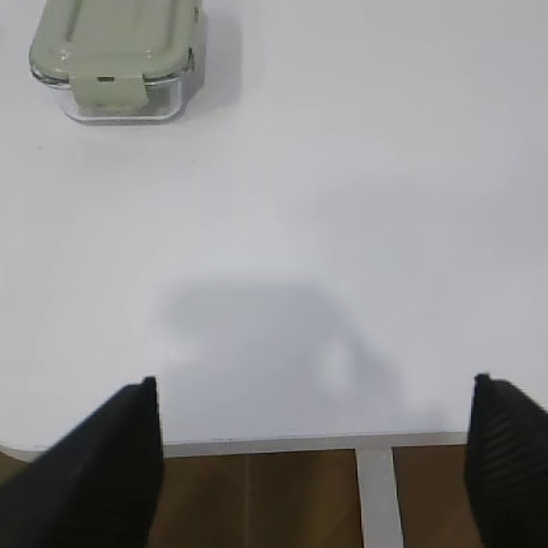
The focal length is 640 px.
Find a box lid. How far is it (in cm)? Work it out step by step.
Pixel: (102, 46)
Opposite edges: (30, 54), (189, 54)
Apparent size = 189 - 30 = 159 px
Actual size ~ 9.7 cm
Depth = focal length * actual size / apparent size = 640 * 9.7 / 159 = 39.0 cm
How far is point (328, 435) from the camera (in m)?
0.331
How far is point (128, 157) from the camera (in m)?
0.430
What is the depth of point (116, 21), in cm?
40.0
